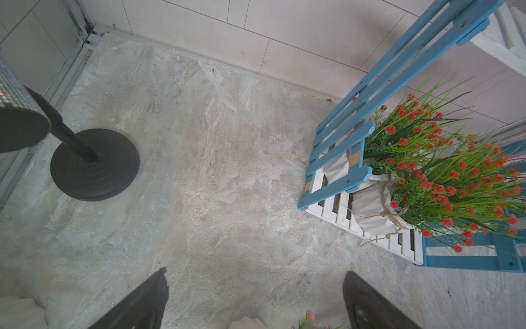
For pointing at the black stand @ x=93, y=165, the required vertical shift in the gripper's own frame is down.
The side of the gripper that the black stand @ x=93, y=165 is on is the left.
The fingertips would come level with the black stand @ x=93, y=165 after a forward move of 19 centimeters.
